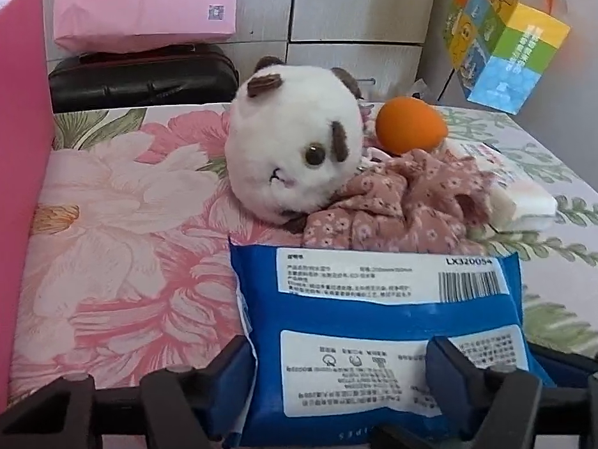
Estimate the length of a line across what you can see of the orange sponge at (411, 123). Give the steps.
Real span: about 4.7 cm
Endpoints: (375, 128), (444, 120)
Span in pixels = sqrt((444 - 375)^2 + (128 - 120)^2) = 69 px
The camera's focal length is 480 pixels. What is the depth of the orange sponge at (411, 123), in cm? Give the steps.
Distance = focal length * real span / span in pixels = 480 * 4.7 / 69 = 32.7 cm
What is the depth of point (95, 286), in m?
0.189
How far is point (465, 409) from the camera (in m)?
0.108
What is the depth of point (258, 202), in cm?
22.4
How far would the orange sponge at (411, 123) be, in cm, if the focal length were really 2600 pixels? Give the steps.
Distance = focal length * real span / span in pixels = 2600 * 4.7 / 69 = 177.1 cm
